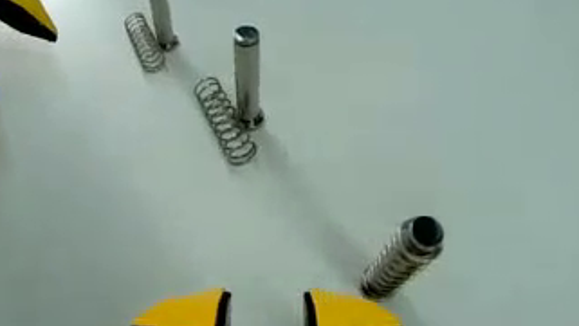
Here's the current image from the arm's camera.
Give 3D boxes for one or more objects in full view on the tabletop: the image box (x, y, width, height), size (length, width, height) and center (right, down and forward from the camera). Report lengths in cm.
1. metal pin: [234, 25, 29, 105], [1.1, 0.9, 5.7], [-2.0, -3.7, 17.7] cm

